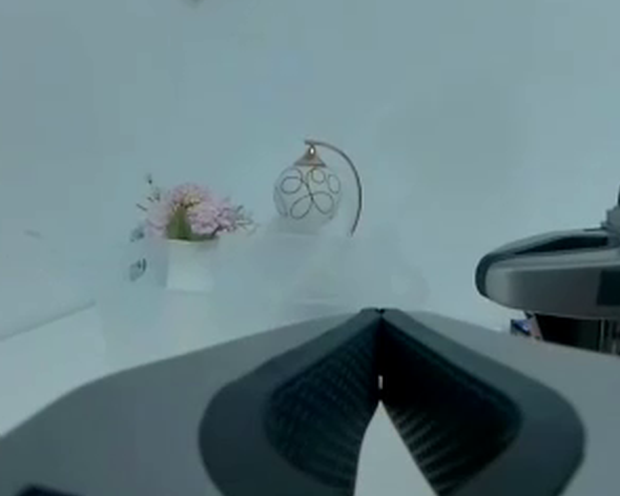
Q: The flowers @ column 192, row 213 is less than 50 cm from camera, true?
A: Yes
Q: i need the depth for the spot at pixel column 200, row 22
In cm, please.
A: It's roughly 76 cm from the lens.
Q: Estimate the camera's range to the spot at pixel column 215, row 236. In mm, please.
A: It's roughly 456 mm from the lens.
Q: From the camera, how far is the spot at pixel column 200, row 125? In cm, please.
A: It's roughly 82 cm from the lens.
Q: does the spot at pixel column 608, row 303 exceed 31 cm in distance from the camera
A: No
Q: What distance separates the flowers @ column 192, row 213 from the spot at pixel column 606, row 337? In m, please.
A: About 0.45 m apart.
